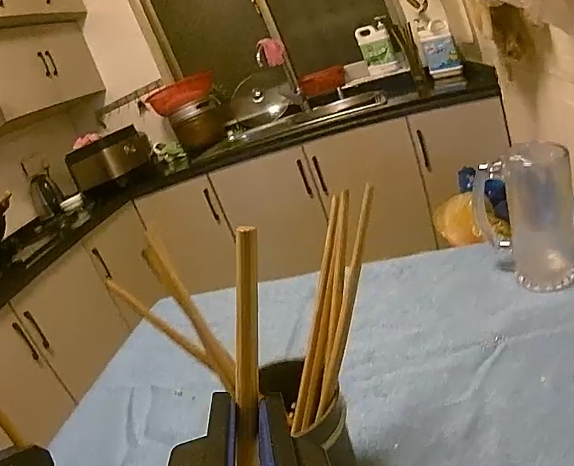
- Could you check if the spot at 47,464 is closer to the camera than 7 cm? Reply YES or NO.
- NO.
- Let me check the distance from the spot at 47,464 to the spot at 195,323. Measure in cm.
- 14.5 cm.
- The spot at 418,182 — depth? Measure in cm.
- 144.6 cm.
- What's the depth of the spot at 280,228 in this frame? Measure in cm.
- 161.4 cm.
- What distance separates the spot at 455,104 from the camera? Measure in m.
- 1.316 m.
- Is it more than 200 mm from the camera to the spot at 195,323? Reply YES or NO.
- YES.
